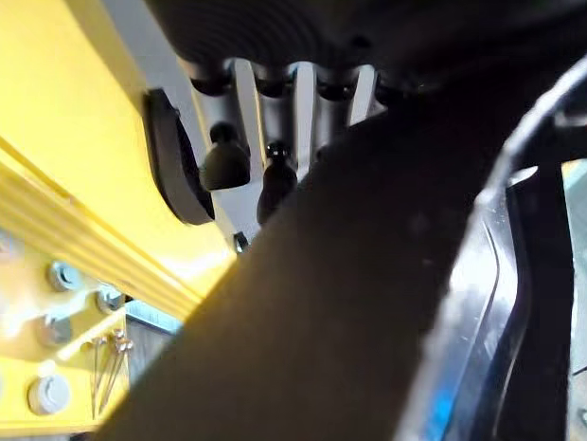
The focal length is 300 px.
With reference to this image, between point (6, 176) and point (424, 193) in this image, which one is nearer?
point (424, 193)

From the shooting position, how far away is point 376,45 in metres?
0.06

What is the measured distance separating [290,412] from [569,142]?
12.2cm

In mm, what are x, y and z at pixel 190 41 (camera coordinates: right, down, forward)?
(-24, -41, 73)

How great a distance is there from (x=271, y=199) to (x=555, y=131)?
9.8 cm

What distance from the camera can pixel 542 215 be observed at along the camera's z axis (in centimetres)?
22.7

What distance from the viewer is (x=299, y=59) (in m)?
0.07

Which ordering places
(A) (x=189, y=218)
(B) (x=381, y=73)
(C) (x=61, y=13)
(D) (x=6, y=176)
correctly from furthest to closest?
(A) (x=189, y=218), (C) (x=61, y=13), (D) (x=6, y=176), (B) (x=381, y=73)

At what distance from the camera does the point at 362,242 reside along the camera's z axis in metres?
0.05

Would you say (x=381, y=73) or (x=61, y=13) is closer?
(x=381, y=73)

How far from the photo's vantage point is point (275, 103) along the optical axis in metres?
0.10

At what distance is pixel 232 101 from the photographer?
10.2 centimetres

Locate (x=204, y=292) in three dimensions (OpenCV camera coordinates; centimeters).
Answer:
(-11.2, 9.1, 37.2)

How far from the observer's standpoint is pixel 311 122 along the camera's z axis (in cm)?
10.9

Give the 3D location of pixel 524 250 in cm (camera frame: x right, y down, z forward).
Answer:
(20.0, 2.6, 24.8)

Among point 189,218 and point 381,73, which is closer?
point 381,73

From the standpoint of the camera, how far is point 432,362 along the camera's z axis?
0.04m

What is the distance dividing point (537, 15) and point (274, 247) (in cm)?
5.8

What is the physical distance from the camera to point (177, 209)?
1.391 ft

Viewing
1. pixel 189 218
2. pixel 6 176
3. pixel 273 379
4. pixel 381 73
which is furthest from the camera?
pixel 189 218

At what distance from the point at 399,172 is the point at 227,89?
0.220ft

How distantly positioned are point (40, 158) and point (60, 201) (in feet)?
0.09
